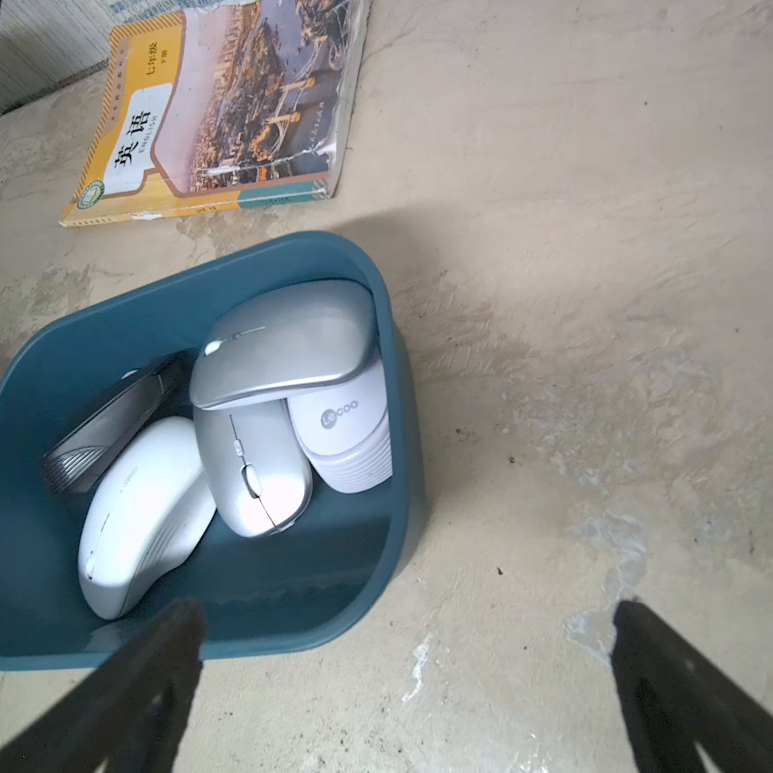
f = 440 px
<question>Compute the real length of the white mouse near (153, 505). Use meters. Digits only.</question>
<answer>0.099</answer>
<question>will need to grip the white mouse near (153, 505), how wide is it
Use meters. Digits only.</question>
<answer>0.064</answer>
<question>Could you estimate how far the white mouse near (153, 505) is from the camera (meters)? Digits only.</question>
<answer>0.242</answer>
